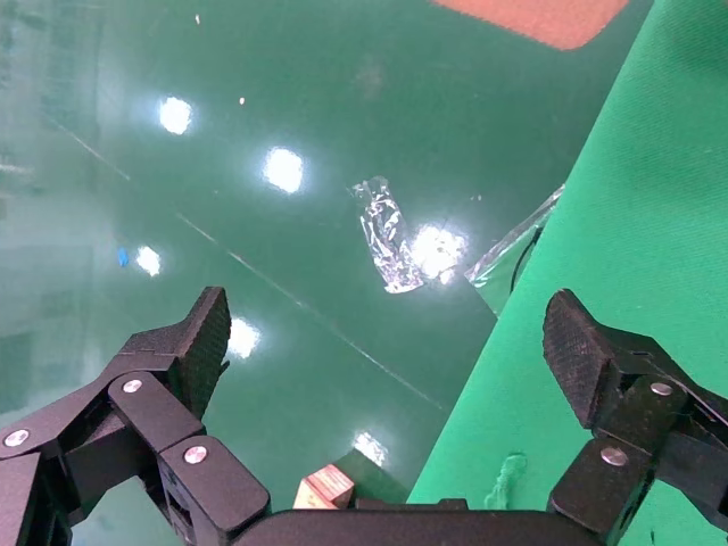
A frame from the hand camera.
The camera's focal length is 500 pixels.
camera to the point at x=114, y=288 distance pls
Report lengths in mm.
Measured from the camera, the point at x=114, y=288 is 627 mm away.

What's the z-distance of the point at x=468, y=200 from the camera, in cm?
The point at x=468, y=200 sits 28.0 cm from the camera.

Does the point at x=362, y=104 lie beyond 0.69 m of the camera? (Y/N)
N

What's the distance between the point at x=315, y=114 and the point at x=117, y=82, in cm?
The distance of the point at x=315, y=114 from the point at x=117, y=82 is about 34.5 cm.

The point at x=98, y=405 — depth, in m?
The distance from the camera to the point at x=98, y=405 is 0.104 m.

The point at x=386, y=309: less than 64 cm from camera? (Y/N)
Y

